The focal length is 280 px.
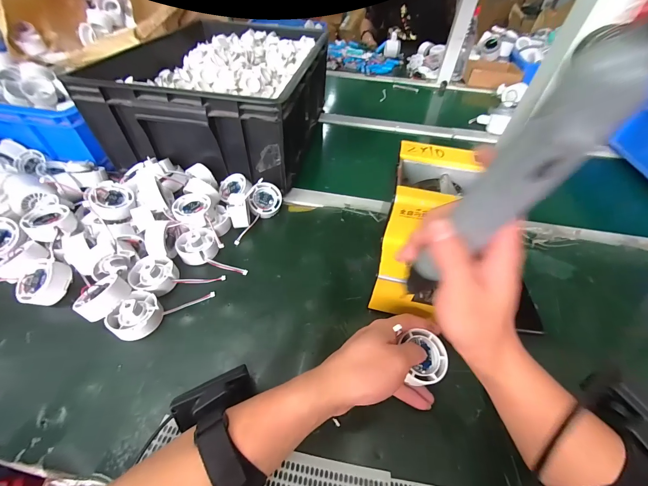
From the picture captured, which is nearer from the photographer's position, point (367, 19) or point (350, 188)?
point (350, 188)

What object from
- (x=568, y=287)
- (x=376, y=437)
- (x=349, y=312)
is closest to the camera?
(x=376, y=437)

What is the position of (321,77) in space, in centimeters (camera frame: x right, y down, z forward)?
(-0.7, -42.7, 71.7)

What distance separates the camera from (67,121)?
44.7 cm

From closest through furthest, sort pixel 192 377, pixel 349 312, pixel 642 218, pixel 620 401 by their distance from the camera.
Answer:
pixel 620 401
pixel 192 377
pixel 349 312
pixel 642 218

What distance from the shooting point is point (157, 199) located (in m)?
0.406

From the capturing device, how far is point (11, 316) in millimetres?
336

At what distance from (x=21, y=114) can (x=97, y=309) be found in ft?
1.272

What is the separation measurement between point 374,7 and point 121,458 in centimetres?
188.9

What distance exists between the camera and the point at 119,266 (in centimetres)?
36.2

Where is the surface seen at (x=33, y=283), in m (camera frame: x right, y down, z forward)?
(-0.359, 0.050, 0.342)

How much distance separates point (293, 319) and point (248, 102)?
30.2cm

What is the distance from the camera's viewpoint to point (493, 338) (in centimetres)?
19.5

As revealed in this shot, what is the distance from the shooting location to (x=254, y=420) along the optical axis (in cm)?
21.6

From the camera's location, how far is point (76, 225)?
1.335 feet

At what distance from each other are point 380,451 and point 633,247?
0.506 m

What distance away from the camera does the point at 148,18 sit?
0.612 meters

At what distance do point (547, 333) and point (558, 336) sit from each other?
0.047 ft

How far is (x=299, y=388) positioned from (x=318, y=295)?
14.8 centimetres

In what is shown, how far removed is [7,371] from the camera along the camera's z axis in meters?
0.315

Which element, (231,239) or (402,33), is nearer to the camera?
(231,239)

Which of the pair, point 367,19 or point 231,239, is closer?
point 231,239

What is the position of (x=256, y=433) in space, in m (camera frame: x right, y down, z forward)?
(-0.052, 0.145, 0.211)
